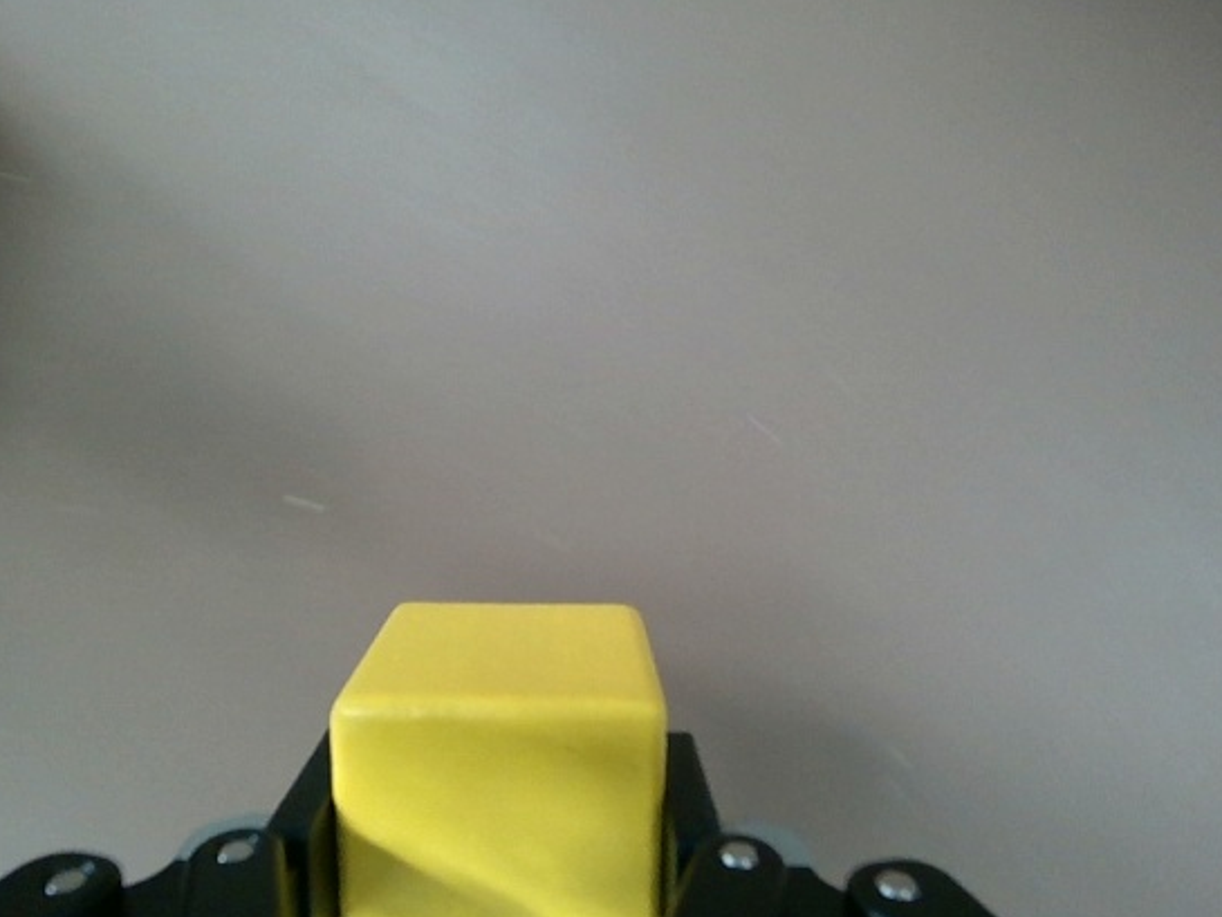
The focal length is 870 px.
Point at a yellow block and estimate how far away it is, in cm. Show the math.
Position in the image: (494, 729)
Opposite edges: (335, 800), (660, 800)
Apparent size = 660 - 335 = 325 px
Actual size ~ 4.7 cm
Depth = focal length * actual size / apparent size = 870 * 4.7 / 325 = 12.6 cm
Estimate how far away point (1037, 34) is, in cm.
31.6
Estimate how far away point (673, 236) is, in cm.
33.5
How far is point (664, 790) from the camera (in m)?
0.14
